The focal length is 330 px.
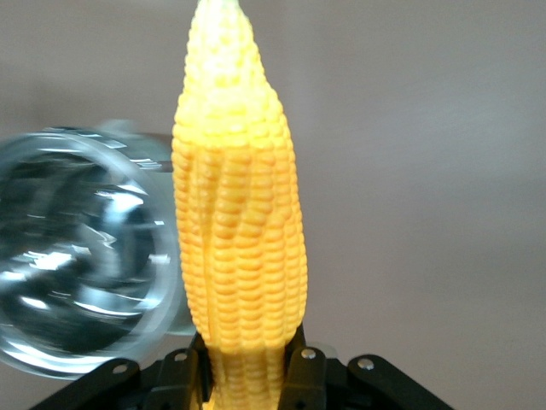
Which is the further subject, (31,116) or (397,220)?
(31,116)

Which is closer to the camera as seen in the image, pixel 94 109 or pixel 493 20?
pixel 493 20

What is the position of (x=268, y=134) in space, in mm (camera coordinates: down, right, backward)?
(-21, -2, -99)

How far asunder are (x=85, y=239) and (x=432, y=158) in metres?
0.420

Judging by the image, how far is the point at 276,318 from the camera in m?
0.119

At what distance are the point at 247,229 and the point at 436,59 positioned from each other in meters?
0.369

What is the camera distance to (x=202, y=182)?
103mm

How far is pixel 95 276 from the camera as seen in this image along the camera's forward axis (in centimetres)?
39.4

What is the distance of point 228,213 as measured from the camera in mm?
106

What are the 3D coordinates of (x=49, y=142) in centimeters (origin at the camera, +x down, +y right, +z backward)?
(-6.4, -22.6, -32.8)

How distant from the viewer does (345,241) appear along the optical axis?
0.409 metres

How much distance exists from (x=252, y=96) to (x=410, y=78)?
34.3 centimetres

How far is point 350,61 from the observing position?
0.380 metres

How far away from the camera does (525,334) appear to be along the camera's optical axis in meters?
0.402

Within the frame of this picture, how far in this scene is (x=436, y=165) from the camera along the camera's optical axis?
386 mm

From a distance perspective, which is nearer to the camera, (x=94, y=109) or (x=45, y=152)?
(x=45, y=152)

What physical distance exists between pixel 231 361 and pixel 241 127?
0.283ft

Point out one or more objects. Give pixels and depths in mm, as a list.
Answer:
- cob [237,213]: 106 mm
